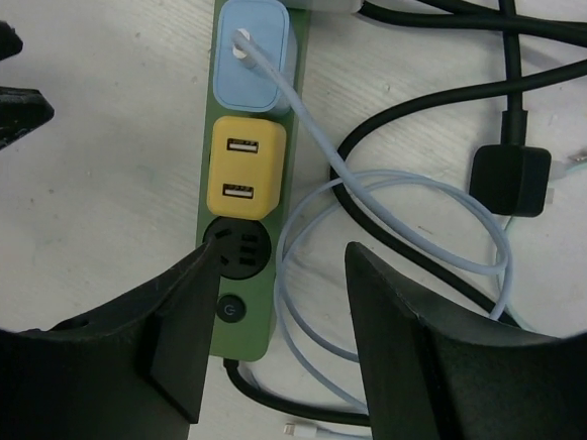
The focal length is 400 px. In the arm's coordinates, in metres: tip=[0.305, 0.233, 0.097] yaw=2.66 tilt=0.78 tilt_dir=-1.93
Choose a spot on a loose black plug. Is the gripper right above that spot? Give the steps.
Loose black plug: at (510, 180)
Where the gripper would land: (300, 219)
Offset right in the image ≈ 0.105 m
Offset up in the image ≈ 0.026 m
Image right, in the arm's axes = (cos(yaw), sin(yaw)) = (cos(2.66), sin(2.66)) = (-0.886, 0.463)
Image up, in the arm's axes = (-sin(yaw), cos(yaw)) = (-0.463, -0.886)
Move = offset right × image right + offset up × image up = 0.105 × (-0.886, 0.463) + 0.026 × (-0.463, -0.886) = (-0.105, 0.026) m
Goal = tip + move = (0.305, 0.233) + (-0.105, 0.026) = (0.200, 0.259) m
Distance to move = √((-0.105)² + 0.026²) = 0.108 m
Lined up (within 0.02 m)? 0.108 ≥ 0.02, so no
